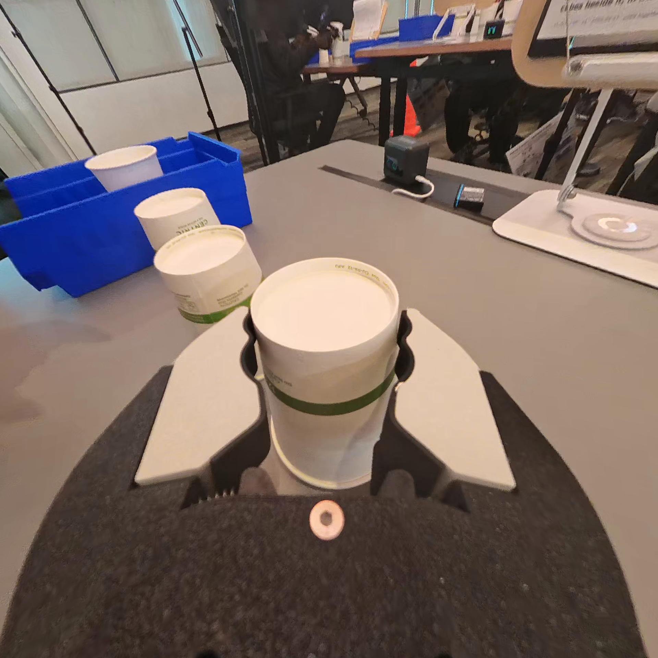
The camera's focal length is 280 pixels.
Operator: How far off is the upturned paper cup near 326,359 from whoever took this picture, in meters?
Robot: 0.102 meters or so.
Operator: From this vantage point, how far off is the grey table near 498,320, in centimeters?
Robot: 26.3 centimeters.
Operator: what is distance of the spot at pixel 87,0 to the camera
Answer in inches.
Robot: 120.0 inches, roughly.
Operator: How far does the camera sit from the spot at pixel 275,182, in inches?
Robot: Around 22.2 inches.
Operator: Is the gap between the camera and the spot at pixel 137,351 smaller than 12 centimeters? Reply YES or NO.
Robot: NO
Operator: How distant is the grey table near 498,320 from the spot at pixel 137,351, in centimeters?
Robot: Estimated: 36.0 centimeters.
